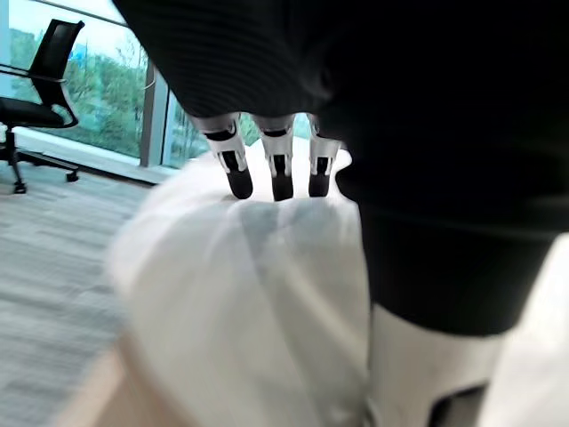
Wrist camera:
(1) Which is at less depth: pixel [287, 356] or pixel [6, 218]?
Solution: For pixel [287, 356] versus pixel [6, 218], closer to the camera is pixel [287, 356].
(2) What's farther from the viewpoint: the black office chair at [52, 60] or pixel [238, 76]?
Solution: Of the black office chair at [52, 60] and pixel [238, 76], the one sitting further away is the black office chair at [52, 60].
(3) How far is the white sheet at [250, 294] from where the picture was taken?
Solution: The white sheet at [250, 294] sits 4.4 inches from the camera.
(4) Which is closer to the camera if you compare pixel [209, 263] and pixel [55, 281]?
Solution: Weighing pixel [209, 263] against pixel [55, 281] for camera distance, the nearer is pixel [209, 263].
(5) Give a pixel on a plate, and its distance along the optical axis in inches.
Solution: The camera can't see the plate from here.
